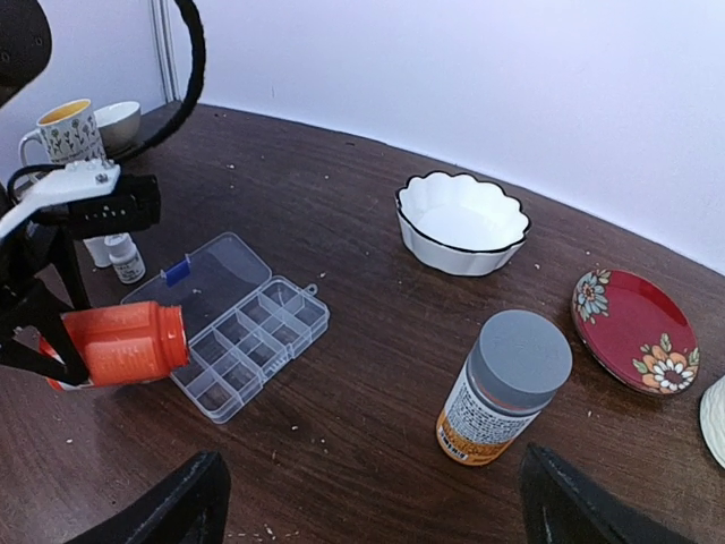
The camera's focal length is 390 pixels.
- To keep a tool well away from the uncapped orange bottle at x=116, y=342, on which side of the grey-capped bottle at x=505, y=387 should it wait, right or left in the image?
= right
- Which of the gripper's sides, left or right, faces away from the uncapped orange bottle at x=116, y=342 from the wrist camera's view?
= right
